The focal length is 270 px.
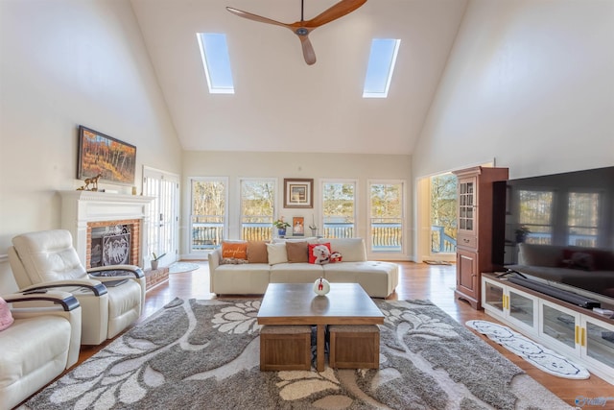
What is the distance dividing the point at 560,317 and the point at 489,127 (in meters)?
2.64

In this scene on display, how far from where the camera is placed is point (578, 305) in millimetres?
2283

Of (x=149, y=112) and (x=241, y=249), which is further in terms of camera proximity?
(x=149, y=112)

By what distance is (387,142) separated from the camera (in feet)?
21.6

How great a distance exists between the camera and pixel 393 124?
617 centimetres

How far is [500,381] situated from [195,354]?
245 centimetres

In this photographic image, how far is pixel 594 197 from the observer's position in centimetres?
224

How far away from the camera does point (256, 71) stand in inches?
204

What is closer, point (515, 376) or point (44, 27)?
point (515, 376)

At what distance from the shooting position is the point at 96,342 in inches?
96.9

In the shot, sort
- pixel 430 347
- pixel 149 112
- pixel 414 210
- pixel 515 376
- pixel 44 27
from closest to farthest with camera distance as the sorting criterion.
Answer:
1. pixel 515 376
2. pixel 430 347
3. pixel 44 27
4. pixel 149 112
5. pixel 414 210

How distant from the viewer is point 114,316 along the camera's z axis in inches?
104

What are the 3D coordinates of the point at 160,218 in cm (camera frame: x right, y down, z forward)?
(-311, 29, 580)

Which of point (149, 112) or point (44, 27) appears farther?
point (149, 112)

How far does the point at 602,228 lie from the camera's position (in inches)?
85.8

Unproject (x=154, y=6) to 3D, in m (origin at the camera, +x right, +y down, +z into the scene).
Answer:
(-2.47, -3.23, 4.44)

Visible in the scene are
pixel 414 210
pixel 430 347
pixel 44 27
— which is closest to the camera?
pixel 430 347

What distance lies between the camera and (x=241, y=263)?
13.5 feet

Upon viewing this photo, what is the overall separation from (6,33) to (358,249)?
15.5ft

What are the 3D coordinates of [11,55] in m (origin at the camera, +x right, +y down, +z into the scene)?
(-2.85, -1.44, 2.62)

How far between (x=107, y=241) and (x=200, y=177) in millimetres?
3037

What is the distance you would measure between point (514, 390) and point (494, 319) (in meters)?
1.47

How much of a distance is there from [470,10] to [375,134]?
2703mm
